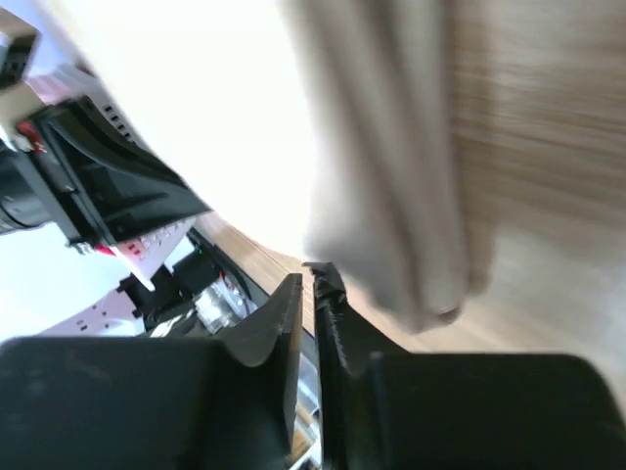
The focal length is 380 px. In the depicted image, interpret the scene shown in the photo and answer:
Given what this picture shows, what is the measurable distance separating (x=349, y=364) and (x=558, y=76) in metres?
0.06

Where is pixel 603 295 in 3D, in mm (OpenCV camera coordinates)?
(67, 14, 88)

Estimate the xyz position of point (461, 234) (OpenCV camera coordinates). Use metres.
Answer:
(0.041, 0.000, 0.106)

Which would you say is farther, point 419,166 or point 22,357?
point 419,166

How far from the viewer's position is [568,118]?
0.07 m

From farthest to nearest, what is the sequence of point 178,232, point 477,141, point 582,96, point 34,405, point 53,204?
1. point 178,232
2. point 53,204
3. point 477,141
4. point 582,96
5. point 34,405

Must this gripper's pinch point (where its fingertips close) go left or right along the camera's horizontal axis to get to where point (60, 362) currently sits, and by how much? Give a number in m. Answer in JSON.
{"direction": "left", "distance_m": 0.019}

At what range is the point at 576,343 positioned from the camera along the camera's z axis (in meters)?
0.10

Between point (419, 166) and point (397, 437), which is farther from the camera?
point (419, 166)

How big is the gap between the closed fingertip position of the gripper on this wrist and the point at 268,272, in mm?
245

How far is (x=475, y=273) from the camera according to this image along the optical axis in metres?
0.12

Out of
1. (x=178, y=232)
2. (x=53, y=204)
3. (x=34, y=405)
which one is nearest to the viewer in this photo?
(x=34, y=405)

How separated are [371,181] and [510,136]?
33mm

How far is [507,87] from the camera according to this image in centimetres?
7.5

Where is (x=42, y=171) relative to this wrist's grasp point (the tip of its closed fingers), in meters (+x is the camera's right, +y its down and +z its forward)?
(-0.176, -0.059, 0.100)

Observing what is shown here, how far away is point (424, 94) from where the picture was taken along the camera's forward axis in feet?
0.27

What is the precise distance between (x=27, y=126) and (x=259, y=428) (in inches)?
10.26

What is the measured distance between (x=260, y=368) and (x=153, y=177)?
251 millimetres

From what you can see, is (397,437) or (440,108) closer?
(397,437)

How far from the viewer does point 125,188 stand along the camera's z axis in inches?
11.16

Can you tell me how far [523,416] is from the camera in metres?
0.03

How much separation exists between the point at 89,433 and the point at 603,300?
10.3 cm

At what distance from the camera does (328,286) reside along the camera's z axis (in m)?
0.12

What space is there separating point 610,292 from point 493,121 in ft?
0.15

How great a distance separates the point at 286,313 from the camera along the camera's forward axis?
3.88 inches

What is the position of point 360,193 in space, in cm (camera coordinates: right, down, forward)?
(1.2, -1.1, 10.2)

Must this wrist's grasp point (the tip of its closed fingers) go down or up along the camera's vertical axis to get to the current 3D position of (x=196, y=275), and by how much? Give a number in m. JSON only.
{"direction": "down", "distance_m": 0.045}
